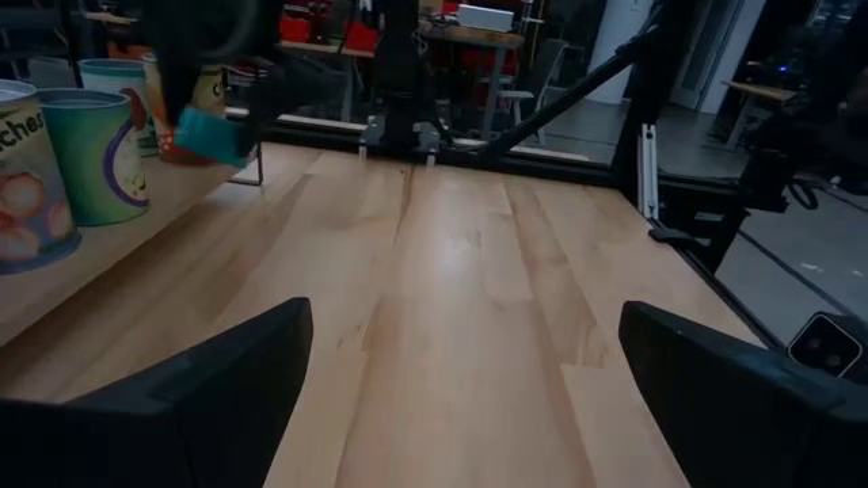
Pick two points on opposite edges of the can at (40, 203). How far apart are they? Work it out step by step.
Physical size: about 9.5 cm
Endpoints: (40, 107), (40, 266)
Size in pixels = 266 - 107 = 159 px
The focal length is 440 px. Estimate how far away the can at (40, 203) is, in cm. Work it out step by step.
Depth = focal length * physical size / size in pixels = 440 * 9.5 / 159 = 26.3 cm
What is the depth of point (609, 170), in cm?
70.8
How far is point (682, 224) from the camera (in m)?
0.688
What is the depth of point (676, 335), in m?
0.087
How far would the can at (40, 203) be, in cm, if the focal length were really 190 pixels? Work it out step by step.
Depth = focal length * physical size / size in pixels = 190 * 9.5 / 159 = 11.4 cm
